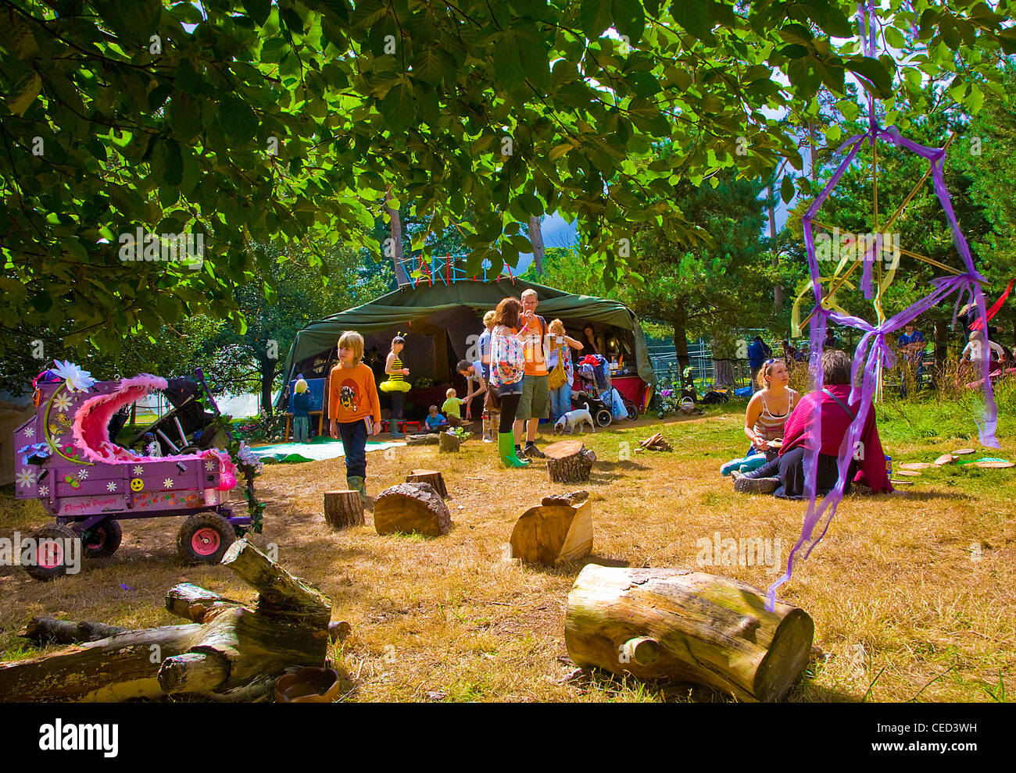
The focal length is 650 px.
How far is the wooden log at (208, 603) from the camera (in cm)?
293.8
